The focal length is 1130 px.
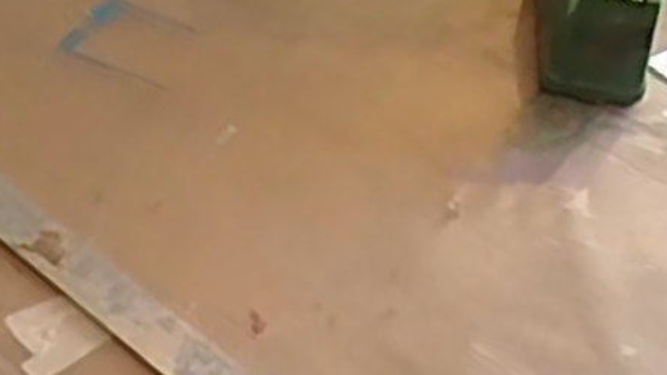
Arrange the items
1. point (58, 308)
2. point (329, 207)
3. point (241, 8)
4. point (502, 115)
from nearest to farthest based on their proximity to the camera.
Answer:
point (58, 308) < point (329, 207) < point (502, 115) < point (241, 8)

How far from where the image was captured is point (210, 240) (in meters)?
0.733

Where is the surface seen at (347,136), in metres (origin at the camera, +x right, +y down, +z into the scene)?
(0.010, -0.037, 0.816)

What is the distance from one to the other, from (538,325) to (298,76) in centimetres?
26.5

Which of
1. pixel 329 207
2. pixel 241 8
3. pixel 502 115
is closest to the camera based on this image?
pixel 329 207

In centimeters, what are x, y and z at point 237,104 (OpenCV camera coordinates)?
(-7.1, -6.1, 83.4)

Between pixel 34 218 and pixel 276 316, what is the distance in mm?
176

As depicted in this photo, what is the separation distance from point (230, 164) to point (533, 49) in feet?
0.902

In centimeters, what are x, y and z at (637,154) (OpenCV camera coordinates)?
(22.5, -2.5, 85.8)

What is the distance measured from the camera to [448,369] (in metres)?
0.679

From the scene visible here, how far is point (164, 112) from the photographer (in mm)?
836

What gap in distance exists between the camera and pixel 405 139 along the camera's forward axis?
0.825 m

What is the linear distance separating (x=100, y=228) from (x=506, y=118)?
310 mm

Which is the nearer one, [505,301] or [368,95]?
[505,301]

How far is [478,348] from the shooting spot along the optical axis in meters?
0.699

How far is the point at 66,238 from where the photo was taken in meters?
0.719

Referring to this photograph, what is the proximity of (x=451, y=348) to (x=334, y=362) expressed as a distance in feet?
0.242

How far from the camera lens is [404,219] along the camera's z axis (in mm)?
774

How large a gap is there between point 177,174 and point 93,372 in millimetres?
179

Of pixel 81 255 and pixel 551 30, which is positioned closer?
pixel 81 255

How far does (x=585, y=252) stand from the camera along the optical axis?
77.8cm

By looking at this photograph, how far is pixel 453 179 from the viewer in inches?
32.10

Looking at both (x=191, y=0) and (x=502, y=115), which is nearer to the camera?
(x=502, y=115)
